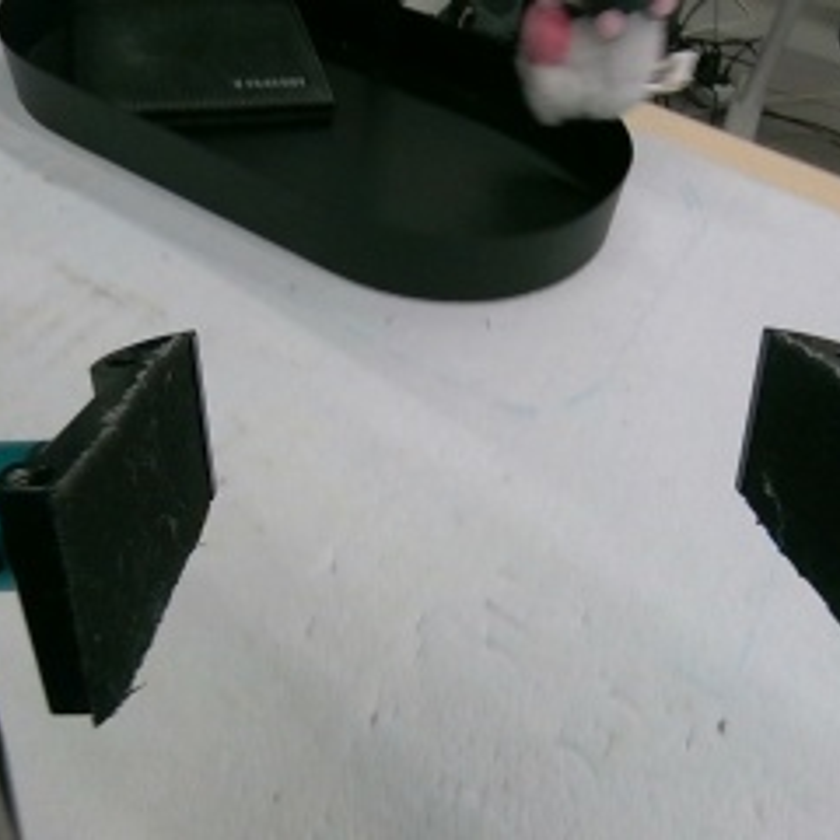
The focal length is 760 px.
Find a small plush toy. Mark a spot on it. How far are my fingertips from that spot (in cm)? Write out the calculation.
Where the fingertips would meet: at (475, 463), depth ≈ 11.2 cm
Small plush toy: at (589, 40), depth ≈ 29.2 cm
Forward = object depth - fingertip depth = 29.2 - 11.2 = 18.0 cm
Right of the fingertips ≈ 5.8 cm
Down from the fingertips ≈ -15.3 cm
Distance = sqrt(forward^2 + right^2 + down^2) = sqrt(18.0^2 + 5.8^2 + (-15.3)^2) = 24.3 cm
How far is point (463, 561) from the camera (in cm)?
21.3
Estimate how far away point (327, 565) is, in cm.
20.8
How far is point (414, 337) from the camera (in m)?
0.27
